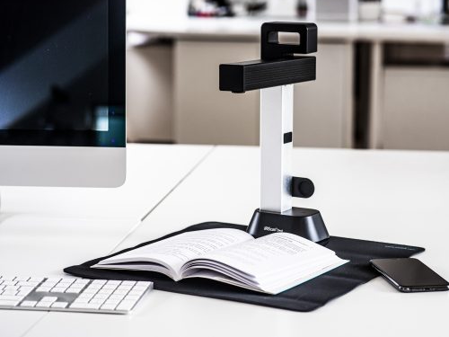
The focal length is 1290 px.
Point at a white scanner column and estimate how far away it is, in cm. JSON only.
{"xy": [276, 147], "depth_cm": 148.5}
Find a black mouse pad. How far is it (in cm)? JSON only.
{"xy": [282, 300], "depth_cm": 129.3}
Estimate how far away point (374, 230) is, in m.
1.578
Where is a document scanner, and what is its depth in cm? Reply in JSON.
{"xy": [278, 128], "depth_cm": 147.5}
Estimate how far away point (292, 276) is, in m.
1.334
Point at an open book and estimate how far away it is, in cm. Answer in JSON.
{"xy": [232, 259], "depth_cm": 133.4}
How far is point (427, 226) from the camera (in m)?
1.607
